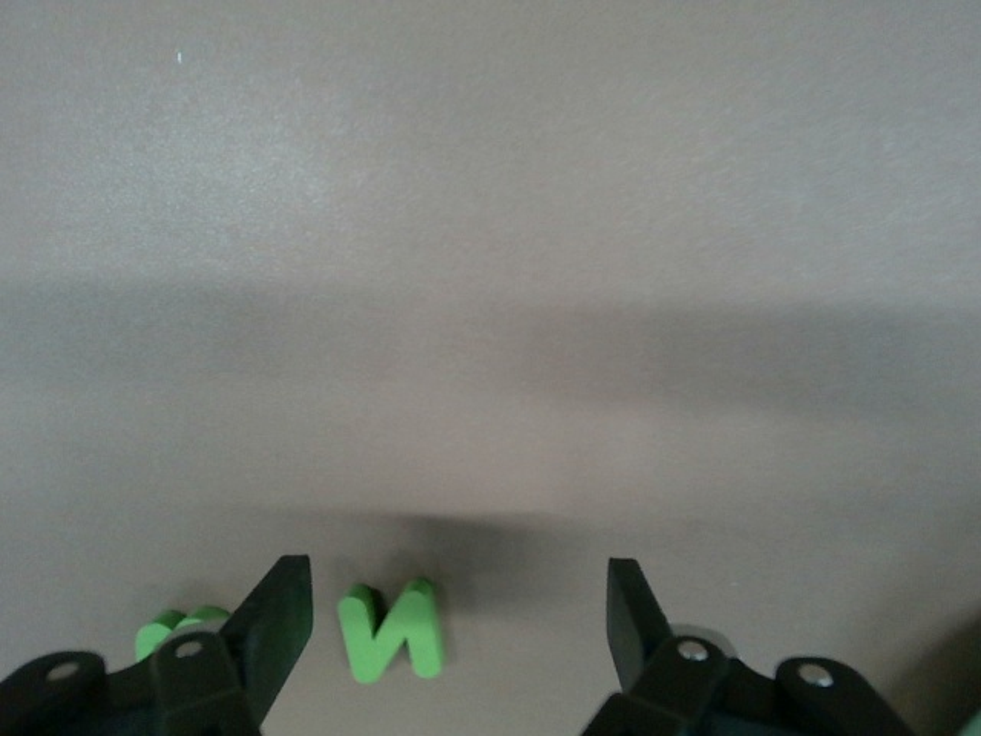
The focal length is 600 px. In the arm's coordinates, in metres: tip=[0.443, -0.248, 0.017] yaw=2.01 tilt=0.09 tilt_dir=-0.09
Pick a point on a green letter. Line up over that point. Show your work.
Green letter: pixel (410, 624)
Going straight down, the gripper lands at: (467, 552)
Gap right in the picture: about -0.019 m
Gap up in the picture: about -0.021 m
Picture right, in the arm's axes = (cos(yaw), sin(yaw)) = (cos(2.01), sin(2.01)) = (-0.425, 0.905)
Picture up, in the arm's axes = (-sin(yaw), cos(yaw)) = (-0.905, -0.425)
Move = gap right * picture right + gap up * picture up = -0.019 * (-0.425, 0.905) + (-0.021) * (-0.905, -0.425) = (0.027, -0.008) m
Target = tip + move = (0.443, -0.248) + (0.027, -0.008) = (0.470, -0.256) m
Distance to move = sqrt(0.027^2 + (-0.008)^2) = 0.028 m
Lined up already (within 0.02 m)? 0.028 >= 0.02, so no
